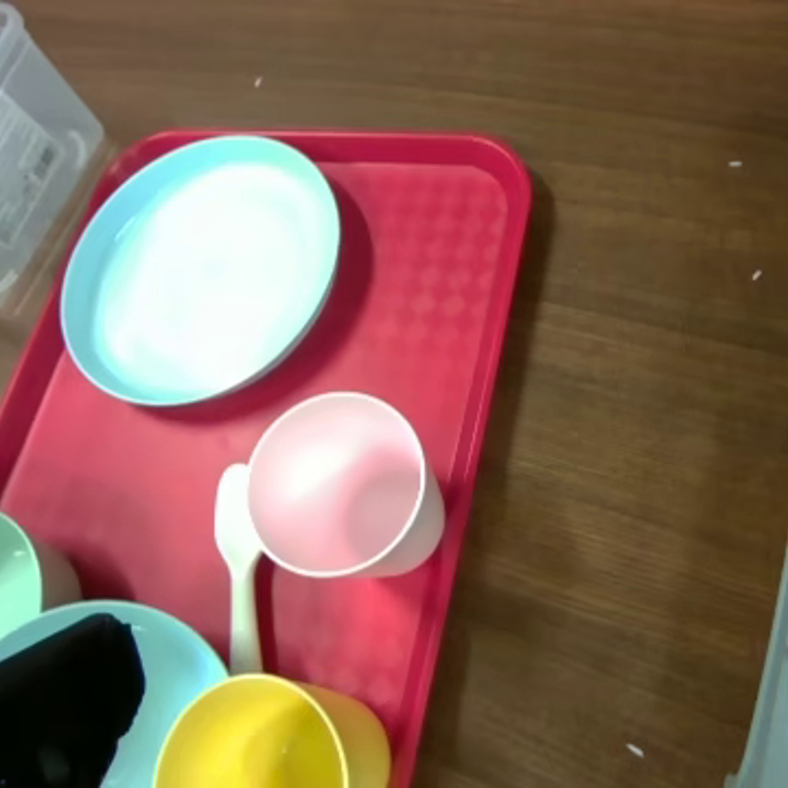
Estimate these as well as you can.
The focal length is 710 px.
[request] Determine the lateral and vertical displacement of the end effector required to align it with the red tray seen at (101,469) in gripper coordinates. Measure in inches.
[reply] Left 8.4 in, down 5.5 in.
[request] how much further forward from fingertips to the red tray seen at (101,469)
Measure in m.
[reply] ~0.280 m.
